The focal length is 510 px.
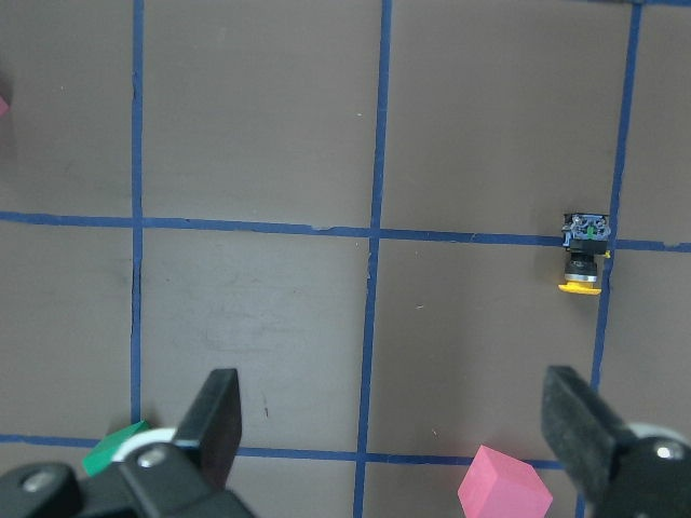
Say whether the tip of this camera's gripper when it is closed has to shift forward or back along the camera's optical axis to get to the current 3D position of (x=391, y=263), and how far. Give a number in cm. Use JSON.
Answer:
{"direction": "forward", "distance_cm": 35.0}

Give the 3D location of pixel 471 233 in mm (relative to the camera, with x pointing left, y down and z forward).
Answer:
(-117, -24, 507)

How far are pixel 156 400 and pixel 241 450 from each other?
0.10 metres

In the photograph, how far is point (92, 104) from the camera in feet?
1.60

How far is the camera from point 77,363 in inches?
20.43

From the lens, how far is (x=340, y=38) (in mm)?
484

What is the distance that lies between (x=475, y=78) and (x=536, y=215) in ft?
0.48

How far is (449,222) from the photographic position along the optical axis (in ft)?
1.66

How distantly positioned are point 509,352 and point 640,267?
6.24 inches

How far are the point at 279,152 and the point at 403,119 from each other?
0.413ft

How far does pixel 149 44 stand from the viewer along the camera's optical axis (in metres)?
0.48

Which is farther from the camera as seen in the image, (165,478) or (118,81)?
(118,81)

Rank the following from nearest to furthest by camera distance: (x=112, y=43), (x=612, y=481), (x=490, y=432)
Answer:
(x=612, y=481) → (x=112, y=43) → (x=490, y=432)

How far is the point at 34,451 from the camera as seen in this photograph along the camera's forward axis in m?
0.53

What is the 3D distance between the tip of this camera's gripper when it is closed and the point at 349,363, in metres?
0.37

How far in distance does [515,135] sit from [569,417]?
41.7 cm

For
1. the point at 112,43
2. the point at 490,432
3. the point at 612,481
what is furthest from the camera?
the point at 490,432

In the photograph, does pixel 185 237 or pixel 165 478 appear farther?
pixel 185 237

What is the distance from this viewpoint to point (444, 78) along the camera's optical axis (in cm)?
48.9

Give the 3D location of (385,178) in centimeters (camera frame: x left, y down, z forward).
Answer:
(-3.1, -7.8, 49.9)

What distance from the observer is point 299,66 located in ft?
1.60

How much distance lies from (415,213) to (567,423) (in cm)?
38.7

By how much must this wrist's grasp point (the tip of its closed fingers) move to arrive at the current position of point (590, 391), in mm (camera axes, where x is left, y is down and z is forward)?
(-47, -5, -33)

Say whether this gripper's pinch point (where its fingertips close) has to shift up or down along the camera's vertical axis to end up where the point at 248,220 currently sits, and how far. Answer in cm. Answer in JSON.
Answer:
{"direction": "up", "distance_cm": 7.5}

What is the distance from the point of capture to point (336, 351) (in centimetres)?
51.9

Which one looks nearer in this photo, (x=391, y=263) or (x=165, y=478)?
(x=165, y=478)

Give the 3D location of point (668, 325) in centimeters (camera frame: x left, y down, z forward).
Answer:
(-32.4, 7.0, 51.9)
